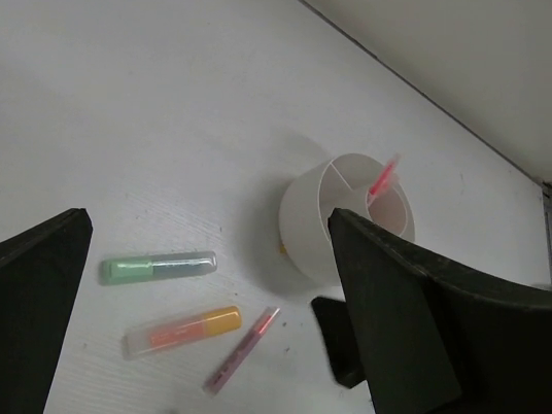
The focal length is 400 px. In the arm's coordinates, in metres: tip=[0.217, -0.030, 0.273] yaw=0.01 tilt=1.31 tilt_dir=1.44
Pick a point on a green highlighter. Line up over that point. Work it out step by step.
Green highlighter: at (159, 267)
Going straight down, the gripper lands at: (85, 287)
Error right in the picture ≈ 0.065 m
Error up in the picture ≈ 0.021 m
Picture right, in the arm's axes = (cos(yaw), sin(yaw)) = (cos(0.01), sin(0.01)) = (1.000, 0.010)
Picture up, in the arm's axes = (-sin(yaw), cos(yaw)) = (-0.010, 1.000)
Move = error right × picture right + error up × picture up = 0.065 × (1.000, 0.010) + 0.021 × (-0.010, 1.000) = (0.065, 0.022) m
Target = tip + move = (0.217, -0.030) + (0.065, 0.022) = (0.282, -0.008) m
Length of the move = √(0.065² + 0.022²) = 0.069 m
Lined up before moving (within 0.02 m)? 0.069 ≥ 0.02, so no
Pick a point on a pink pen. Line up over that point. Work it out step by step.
Pink pen: at (216, 382)
Going straight down, the gripper lands at: (85, 287)
Error right in the picture ≈ 0.136 m
Error up in the picture ≈ -0.086 m
Picture right, in the arm's axes = (cos(yaw), sin(yaw)) = (cos(0.01), sin(0.01)) = (1.000, 0.010)
Picture up, in the arm's axes = (-sin(yaw), cos(yaw)) = (-0.010, 1.000)
Move = error right × picture right + error up × picture up = 0.136 × (1.000, 0.010) + (-0.086) × (-0.010, 1.000) = (0.137, -0.085) m
Target = tip + move = (0.217, -0.030) + (0.137, -0.085) = (0.354, -0.115) m
Length of the move = √(0.137² + (-0.085)²) = 0.161 m
Lined up before moving (within 0.02 m)? 0.161 ≥ 0.02, so no
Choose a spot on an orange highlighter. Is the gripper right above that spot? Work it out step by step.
Orange highlighter: at (159, 337)
Going straight down, the gripper lands at: (85, 287)
Error right in the picture ≈ 0.071 m
Error up in the picture ≈ -0.044 m
Picture right, in the arm's axes = (cos(yaw), sin(yaw)) = (cos(0.01), sin(0.01)) = (1.000, 0.010)
Picture up, in the arm's axes = (-sin(yaw), cos(yaw)) = (-0.010, 1.000)
Move = error right × picture right + error up × picture up = 0.071 × (1.000, 0.010) + (-0.044) × (-0.010, 1.000) = (0.071, -0.043) m
Target = tip + move = (0.217, -0.030) + (0.071, -0.043) = (0.288, -0.073) m
Length of the move = √(0.071² + (-0.043)²) = 0.083 m
Lined up (within 0.02 m)? 0.083 ≥ 0.02, so no
